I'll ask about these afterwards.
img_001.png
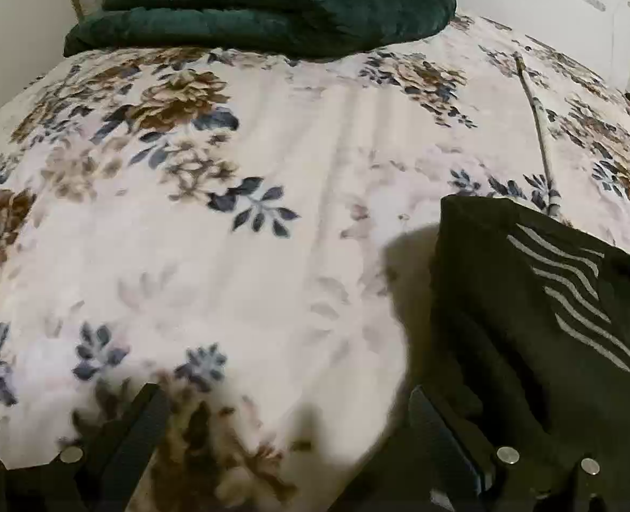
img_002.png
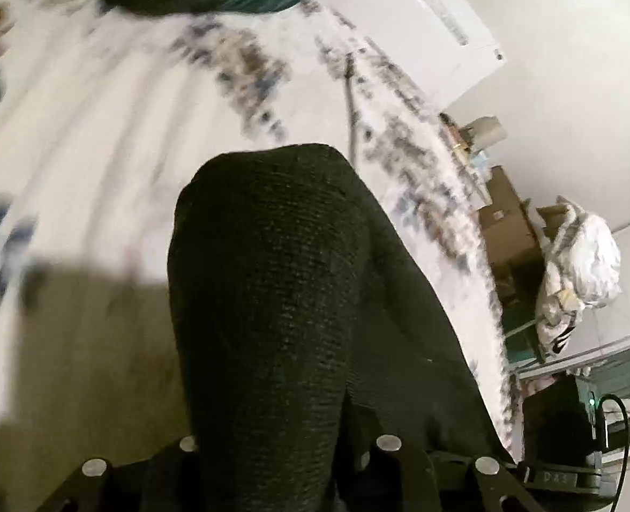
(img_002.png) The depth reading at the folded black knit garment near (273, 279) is 7 cm.
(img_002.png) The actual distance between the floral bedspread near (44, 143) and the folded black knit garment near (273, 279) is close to 20 cm.
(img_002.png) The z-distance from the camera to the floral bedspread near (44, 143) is 15 cm.
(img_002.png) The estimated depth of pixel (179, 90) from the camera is 25 cm.
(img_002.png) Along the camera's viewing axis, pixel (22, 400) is 10 cm out.
